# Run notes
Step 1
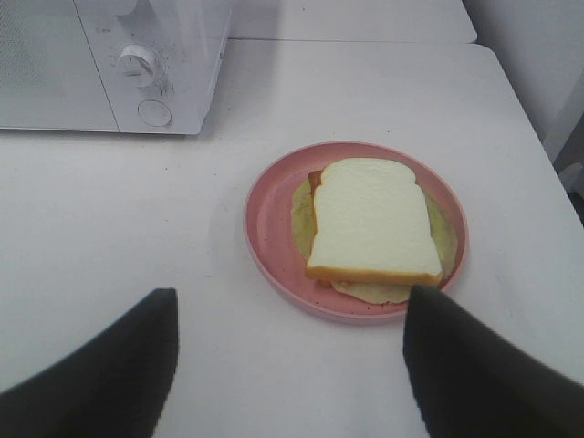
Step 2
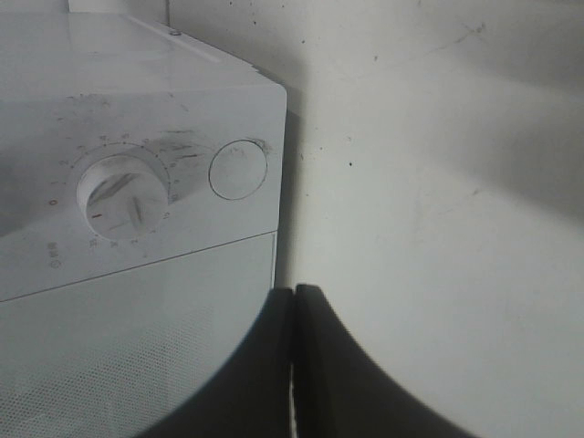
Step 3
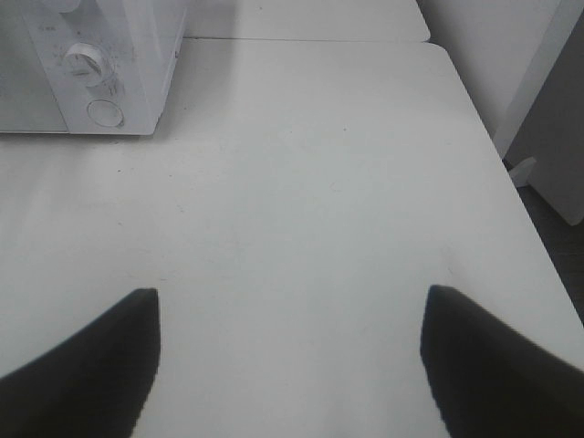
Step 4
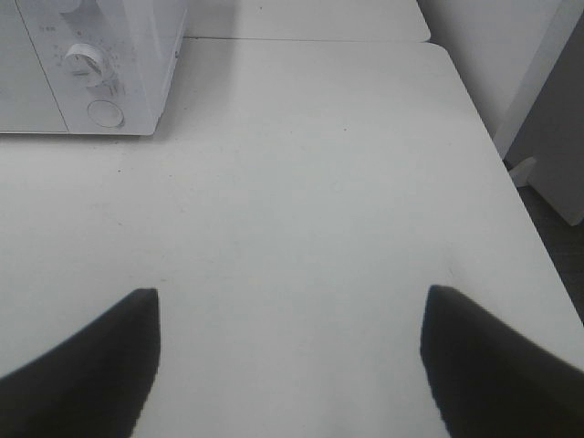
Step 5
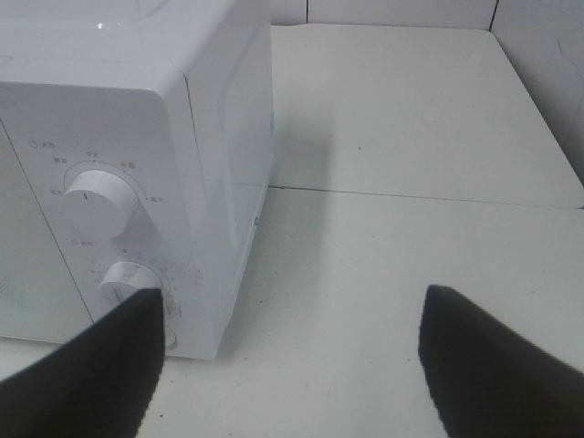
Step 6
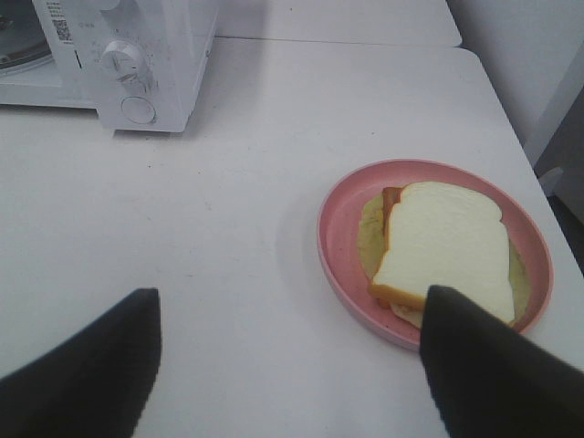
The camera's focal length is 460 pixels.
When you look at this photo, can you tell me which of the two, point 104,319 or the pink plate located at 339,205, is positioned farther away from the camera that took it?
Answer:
The pink plate located at 339,205
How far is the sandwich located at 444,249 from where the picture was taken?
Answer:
0.384 m
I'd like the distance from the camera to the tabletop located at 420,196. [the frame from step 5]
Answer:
0.555 m
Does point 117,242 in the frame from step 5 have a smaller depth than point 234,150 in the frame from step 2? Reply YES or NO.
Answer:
NO
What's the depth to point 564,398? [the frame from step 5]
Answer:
0.069 m
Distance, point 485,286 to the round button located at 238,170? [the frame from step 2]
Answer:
0.137 m
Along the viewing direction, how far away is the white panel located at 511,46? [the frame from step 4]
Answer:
0.564 m
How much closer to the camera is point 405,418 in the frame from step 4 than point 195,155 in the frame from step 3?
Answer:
0.181 m
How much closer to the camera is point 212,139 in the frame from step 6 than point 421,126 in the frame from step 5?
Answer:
0.143 m
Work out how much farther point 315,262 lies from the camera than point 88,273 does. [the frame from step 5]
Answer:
0.160 m
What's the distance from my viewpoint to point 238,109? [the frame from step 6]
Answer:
0.580 m
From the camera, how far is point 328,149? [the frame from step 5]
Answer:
0.637 m
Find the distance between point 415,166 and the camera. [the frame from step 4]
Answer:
0.523 m
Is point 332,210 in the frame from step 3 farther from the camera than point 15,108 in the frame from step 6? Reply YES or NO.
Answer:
NO
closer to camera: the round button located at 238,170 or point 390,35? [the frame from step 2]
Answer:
Point 390,35
